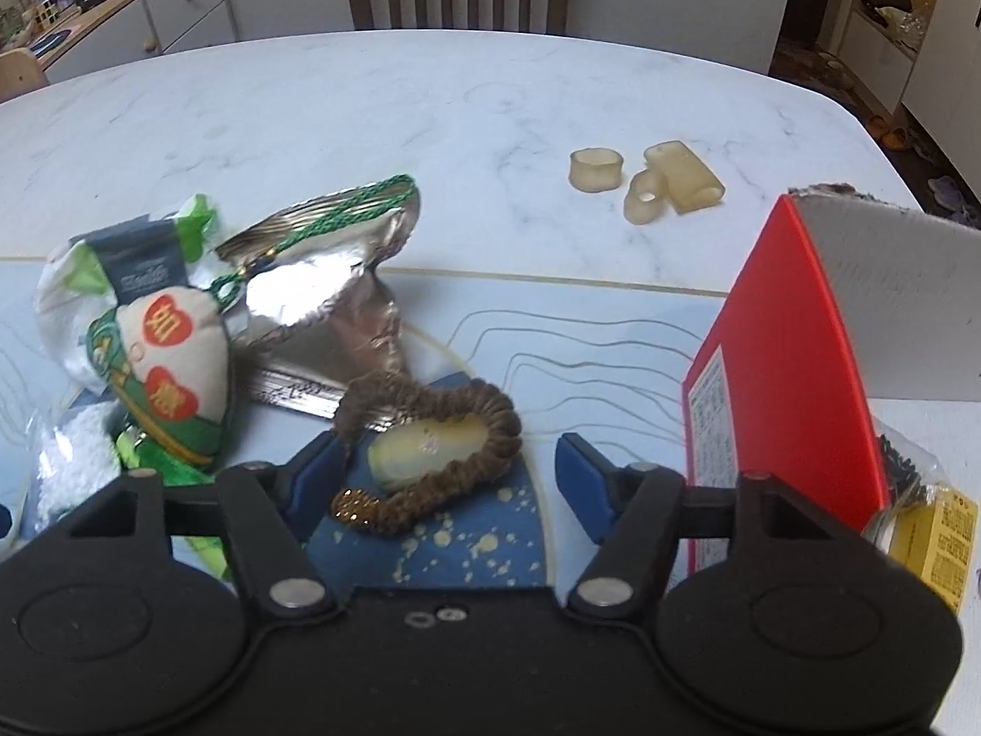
I'm trying to figure out if the pale oblong bead or the red cardboard box is closer to the camera. Which?
The red cardboard box.
Can you estimate how long the pale oblong bead is in inches?
About 1.7 in.
Now find how far the pale oblong bead located at (430,449) is from the red cardboard box located at (778,375). Answer in inches.
About 4.6 in.
